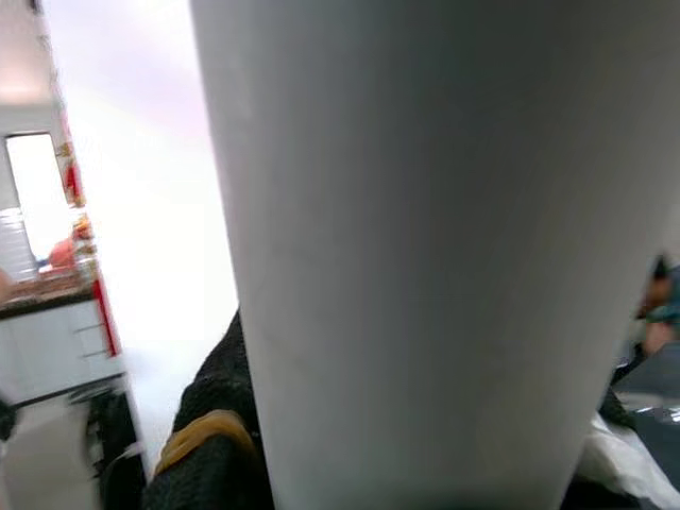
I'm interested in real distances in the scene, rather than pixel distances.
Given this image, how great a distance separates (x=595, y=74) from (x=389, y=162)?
0.023 meters

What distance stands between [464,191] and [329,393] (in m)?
0.031

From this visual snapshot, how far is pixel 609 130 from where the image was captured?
47 millimetres

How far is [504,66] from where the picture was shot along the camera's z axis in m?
0.044

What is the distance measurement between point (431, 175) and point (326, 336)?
2.4 cm

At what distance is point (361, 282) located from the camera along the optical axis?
51 millimetres

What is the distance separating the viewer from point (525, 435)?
0.197ft

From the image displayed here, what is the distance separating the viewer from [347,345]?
0.054 m

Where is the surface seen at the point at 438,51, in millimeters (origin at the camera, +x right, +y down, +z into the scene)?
(10, -20, 44)

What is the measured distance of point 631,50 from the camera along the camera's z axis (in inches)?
1.71

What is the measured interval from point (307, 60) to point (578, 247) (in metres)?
0.037

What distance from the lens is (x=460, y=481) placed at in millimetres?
62

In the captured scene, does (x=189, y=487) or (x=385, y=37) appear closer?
(x=385, y=37)

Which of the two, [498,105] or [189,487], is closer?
[498,105]

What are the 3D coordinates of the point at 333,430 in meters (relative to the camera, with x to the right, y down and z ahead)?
(-0.001, 0.026, 0.060)

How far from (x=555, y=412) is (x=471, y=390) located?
15mm

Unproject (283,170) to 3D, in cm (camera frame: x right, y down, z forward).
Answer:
(-0.7, -0.9, 5.0)

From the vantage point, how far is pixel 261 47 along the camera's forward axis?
4.6 cm

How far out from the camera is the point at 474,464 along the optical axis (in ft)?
0.200

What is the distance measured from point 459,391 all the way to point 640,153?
0.035 metres

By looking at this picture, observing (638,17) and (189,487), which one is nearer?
(638,17)
